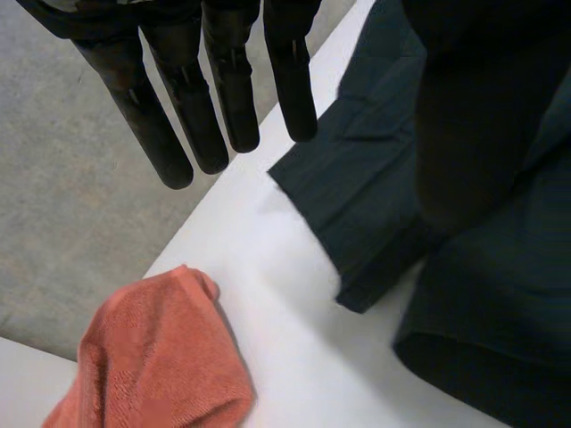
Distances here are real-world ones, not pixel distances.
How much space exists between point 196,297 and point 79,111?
0.382 meters

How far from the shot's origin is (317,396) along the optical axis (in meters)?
0.232

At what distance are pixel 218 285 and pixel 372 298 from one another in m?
0.219

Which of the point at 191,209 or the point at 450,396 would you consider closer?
the point at 450,396

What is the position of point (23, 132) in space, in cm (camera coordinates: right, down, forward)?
(-38.0, -12.3, 50.2)

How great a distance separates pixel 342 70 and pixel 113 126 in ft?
1.199

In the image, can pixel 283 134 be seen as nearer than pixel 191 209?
Yes

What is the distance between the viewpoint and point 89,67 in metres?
0.518

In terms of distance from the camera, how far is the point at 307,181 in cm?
39.4

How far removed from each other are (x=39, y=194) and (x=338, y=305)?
19.86 inches

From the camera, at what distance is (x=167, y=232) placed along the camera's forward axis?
2.074 feet

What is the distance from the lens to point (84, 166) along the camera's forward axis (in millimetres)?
548

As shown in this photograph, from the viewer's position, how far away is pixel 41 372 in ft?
1.748

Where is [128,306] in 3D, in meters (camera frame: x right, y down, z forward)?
(-0.133, 0.076, 0.295)

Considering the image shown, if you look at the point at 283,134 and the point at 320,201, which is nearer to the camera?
the point at 320,201

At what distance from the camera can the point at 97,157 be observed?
55.3 centimetres

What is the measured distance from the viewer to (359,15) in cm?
61.5

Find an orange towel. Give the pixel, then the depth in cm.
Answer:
[152, 357], 28.0 cm
